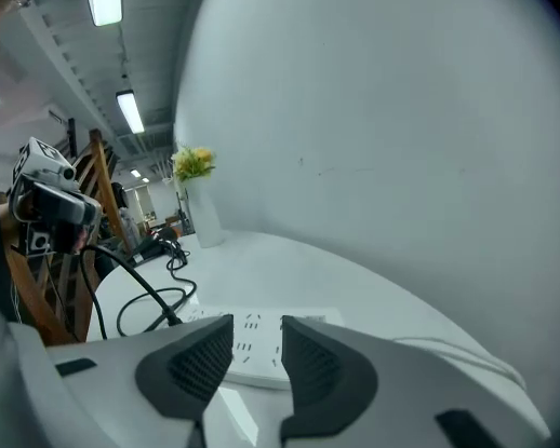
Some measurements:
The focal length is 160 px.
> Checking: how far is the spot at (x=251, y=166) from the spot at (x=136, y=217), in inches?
187.5 inches.
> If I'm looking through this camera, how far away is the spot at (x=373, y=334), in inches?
6.6 inches.
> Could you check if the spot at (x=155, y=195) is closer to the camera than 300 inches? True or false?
True.
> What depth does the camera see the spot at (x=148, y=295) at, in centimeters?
28.1 centimeters.
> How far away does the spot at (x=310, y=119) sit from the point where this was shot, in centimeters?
34.3 centimeters.
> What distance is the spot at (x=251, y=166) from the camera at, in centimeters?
62.3 centimeters.
